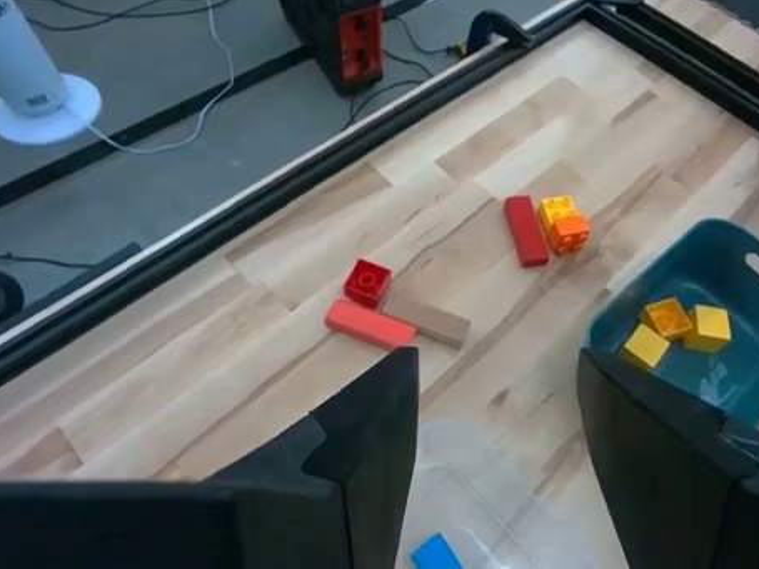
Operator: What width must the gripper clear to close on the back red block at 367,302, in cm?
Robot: 3.7 cm.
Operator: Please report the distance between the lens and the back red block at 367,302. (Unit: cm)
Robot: 47.5 cm.
